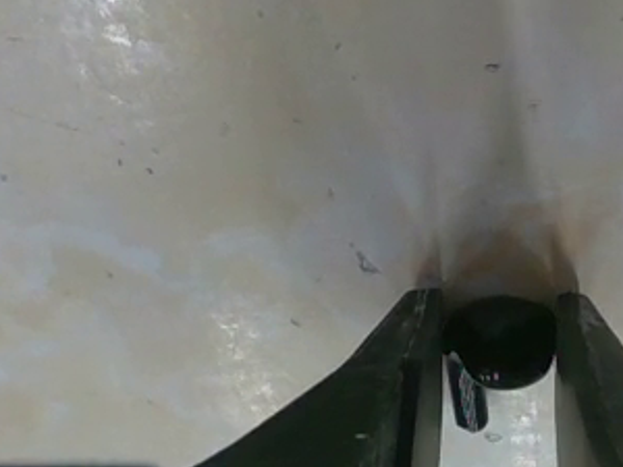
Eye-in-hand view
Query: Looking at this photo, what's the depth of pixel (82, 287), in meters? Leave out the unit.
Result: 0.160
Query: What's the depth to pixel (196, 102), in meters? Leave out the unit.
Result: 0.134
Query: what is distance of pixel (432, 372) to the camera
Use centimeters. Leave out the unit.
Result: 14.0
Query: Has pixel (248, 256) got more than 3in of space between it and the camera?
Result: Yes.
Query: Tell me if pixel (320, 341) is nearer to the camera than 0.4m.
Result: Yes.
